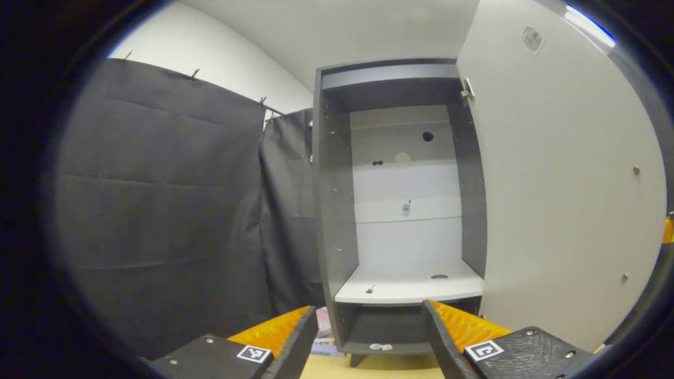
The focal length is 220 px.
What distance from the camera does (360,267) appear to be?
67.6 centimetres

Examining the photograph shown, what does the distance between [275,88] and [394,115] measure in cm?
187.9

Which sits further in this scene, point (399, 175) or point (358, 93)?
point (399, 175)

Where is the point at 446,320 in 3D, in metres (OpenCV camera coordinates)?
(0.062, 0.089, 0.090)

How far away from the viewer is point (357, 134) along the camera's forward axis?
0.77 meters

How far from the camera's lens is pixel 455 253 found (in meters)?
0.63

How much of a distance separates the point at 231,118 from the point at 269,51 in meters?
1.59

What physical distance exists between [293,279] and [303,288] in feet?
0.28

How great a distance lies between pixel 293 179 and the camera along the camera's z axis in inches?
49.93

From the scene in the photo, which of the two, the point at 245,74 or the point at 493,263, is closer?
the point at 493,263

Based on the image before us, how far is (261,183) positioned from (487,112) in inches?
50.01

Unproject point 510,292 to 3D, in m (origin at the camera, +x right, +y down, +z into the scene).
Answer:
(0.299, 0.207, 0.234)

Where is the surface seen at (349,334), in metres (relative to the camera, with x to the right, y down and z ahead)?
(0.021, 0.507, 0.507)

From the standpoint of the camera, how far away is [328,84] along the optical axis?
527 millimetres

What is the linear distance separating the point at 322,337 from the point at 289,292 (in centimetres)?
57.3

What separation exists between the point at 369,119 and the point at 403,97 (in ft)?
0.57

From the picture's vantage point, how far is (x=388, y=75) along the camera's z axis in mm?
485

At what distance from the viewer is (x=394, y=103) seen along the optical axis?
694 mm

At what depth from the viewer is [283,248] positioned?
1.16m

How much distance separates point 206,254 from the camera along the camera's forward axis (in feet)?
2.91

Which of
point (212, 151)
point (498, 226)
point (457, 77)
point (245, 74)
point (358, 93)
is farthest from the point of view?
point (245, 74)

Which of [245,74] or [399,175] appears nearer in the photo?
[399,175]

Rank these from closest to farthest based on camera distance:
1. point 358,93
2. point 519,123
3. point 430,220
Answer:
point 519,123 < point 358,93 < point 430,220
